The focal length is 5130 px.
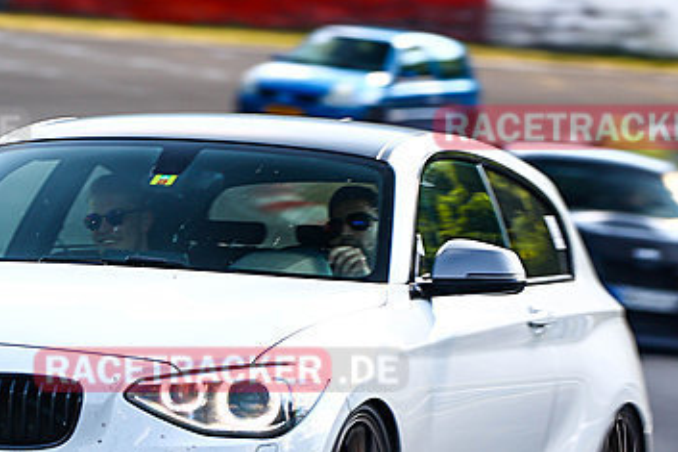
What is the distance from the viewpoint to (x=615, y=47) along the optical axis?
7008 cm

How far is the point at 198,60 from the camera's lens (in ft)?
198

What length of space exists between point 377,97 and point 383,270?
37.2 m

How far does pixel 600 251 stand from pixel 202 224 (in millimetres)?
22413

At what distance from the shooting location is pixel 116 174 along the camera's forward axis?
15.6 m

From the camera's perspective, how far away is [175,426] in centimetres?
1294

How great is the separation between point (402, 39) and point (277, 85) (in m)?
2.66

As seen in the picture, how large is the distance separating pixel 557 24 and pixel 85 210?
5467 cm

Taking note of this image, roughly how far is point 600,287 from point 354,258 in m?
3.40

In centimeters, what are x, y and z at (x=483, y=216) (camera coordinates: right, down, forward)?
(47, -3, 1678)

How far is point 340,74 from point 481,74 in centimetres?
1130

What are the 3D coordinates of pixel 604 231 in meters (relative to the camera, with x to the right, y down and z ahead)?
(1.93, 0.04, 37.46)

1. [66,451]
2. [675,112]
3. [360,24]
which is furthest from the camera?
[360,24]

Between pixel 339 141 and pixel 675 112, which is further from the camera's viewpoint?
pixel 675 112

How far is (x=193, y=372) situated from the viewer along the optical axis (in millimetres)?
13054

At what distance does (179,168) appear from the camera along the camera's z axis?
1547cm

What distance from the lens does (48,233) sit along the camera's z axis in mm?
15415

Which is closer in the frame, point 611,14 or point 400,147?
point 400,147

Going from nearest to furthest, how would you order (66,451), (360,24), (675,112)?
1. (66,451)
2. (675,112)
3. (360,24)

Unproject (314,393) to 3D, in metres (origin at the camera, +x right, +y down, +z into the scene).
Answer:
(-0.06, 0.43, 13.19)

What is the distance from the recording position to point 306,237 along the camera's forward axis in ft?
49.7

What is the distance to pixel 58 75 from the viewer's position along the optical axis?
5481 cm

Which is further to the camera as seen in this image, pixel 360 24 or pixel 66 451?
pixel 360 24
